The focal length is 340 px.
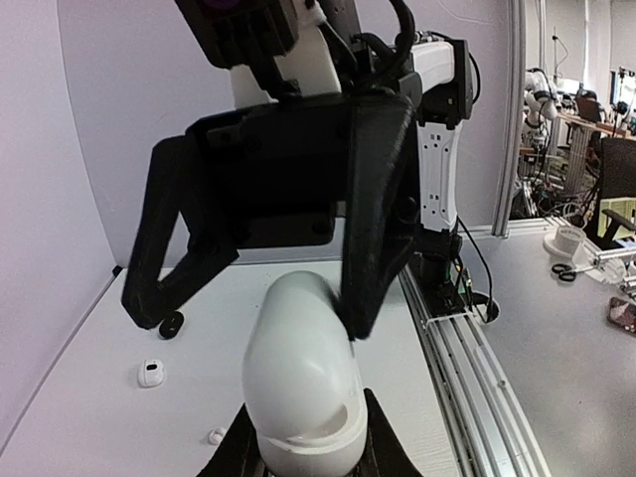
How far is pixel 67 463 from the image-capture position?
334mm

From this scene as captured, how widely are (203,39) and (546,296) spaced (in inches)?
29.21

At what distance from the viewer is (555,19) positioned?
8.335ft

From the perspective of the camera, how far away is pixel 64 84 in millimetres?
609

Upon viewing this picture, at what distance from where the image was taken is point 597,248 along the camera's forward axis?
694 millimetres

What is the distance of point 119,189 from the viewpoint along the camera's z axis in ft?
2.492

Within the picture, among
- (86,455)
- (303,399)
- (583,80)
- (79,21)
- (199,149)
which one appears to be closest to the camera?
(303,399)

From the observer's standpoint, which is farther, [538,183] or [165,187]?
[538,183]

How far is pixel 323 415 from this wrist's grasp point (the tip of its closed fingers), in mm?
38

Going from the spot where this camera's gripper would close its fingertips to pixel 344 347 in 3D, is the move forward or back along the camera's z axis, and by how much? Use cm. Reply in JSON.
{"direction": "back", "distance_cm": 1.8}

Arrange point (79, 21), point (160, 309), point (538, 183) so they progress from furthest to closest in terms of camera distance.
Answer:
point (538, 183) > point (79, 21) > point (160, 309)

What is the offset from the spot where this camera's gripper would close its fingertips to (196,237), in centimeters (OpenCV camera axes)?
(-5.2, -5.1, 5.9)

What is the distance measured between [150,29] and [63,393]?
29.39 inches

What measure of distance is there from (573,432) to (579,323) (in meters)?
0.258

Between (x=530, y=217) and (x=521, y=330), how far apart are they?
6.994ft

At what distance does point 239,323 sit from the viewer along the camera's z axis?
2.043 feet

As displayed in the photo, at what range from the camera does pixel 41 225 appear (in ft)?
1.836

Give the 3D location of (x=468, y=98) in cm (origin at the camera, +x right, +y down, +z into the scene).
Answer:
(22.9, -19.1, 42.2)

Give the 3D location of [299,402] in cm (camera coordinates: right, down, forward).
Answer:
(-0.2, 3.3, 6.0)

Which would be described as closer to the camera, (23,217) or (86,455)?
(86,455)

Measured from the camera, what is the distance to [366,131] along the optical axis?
0.341 feet

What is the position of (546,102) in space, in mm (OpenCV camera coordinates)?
(1492, -816, 1660)

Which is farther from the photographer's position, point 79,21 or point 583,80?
point 583,80

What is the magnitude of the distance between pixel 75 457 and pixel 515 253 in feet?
3.250

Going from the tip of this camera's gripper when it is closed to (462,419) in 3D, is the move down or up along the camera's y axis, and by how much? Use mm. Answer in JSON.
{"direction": "down", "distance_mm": 209}

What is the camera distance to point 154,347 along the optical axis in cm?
56.8

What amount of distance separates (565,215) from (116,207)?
2.774 metres
